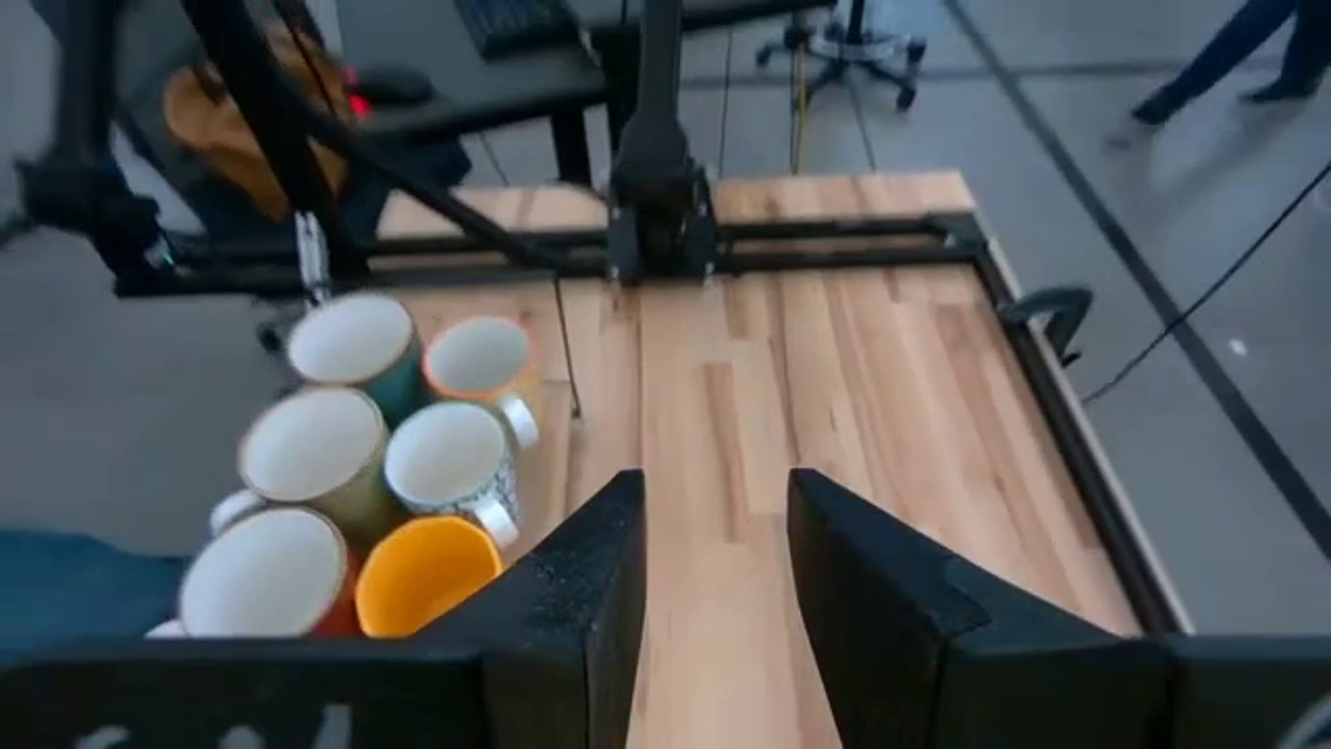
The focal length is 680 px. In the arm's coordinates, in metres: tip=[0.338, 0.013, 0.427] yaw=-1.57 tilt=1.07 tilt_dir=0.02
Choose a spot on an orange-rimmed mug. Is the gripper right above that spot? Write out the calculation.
Orange-rimmed mug: at (479, 363)
Where the gripper would land: below the picture
Offset right in the picture ≈ -0.160 m
Offset up in the picture ≈ 0.286 m
Picture right, in the arm's axes = (cos(yaw), sin(yaw)) = (cos(-1.57), sin(-1.57)) = (0.001, -1.000)
Picture up, in the arm's axes = (-sin(yaw), cos(yaw)) = (1.000, 0.001)
Move = offset right × picture right + offset up × picture up = -0.160 × (0.001, -1.000) + 0.286 × (1.000, 0.001) = (0.286, 0.160) m
New position = tip + move = (0.338, 0.013) + (0.286, 0.160) = (0.624, 0.173) m
Distance to move = √(0.286² + 0.160²) = 0.328 m
Lined up (within 0.02 m)? 0.328 ≥ 0.02, so no
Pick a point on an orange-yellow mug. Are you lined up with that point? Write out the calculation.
Orange-yellow mug: at (431, 562)
Where the gripper would land: below the picture
Offset right in the picture ≈ -0.175 m
Offset up in the picture ≈ 0.143 m
Picture right, in the arm's axes = (cos(yaw), sin(yaw)) = (cos(-1.57), sin(-1.57)) = (0.001, -1.000)
Picture up, in the arm's axes = (-sin(yaw), cos(yaw)) = (1.000, 0.001)
Move = offset right × picture right + offset up × picture up = -0.175 × (0.001, -1.000) + 0.143 × (1.000, 0.001) = (0.143, 0.175) m
New position = tip + move = (0.338, 0.013) + (0.143, 0.175) = (0.481, 0.188) m
Distance to move = √(0.143² + 0.175²) = 0.226 m
Lined up (within 0.02 m)? 0.226 ≥ 0.02, so no
